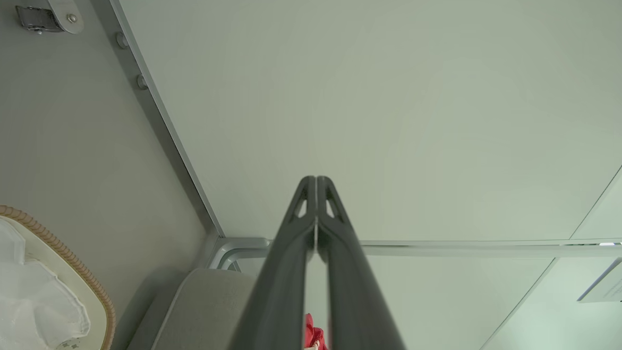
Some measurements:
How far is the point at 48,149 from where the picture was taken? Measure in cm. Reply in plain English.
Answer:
The depth of the point at 48,149 is 42.4 centimeters.
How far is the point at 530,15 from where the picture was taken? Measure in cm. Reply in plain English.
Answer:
The depth of the point at 530,15 is 43.0 centimeters.
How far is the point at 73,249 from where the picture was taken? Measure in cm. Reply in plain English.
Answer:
The depth of the point at 73,249 is 46.1 centimeters.
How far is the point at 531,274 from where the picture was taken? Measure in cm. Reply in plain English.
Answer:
The depth of the point at 531,274 is 85.7 centimeters.
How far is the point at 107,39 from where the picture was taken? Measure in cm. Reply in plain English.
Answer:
The depth of the point at 107,39 is 54.0 centimeters.
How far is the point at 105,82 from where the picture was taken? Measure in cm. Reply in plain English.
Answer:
The depth of the point at 105,82 is 53.8 centimeters.
